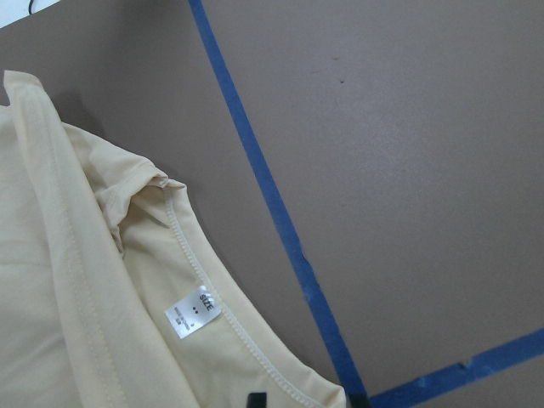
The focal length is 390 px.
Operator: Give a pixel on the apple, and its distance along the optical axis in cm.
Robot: Not in this picture.
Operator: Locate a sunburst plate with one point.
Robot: Sunburst plate not found.
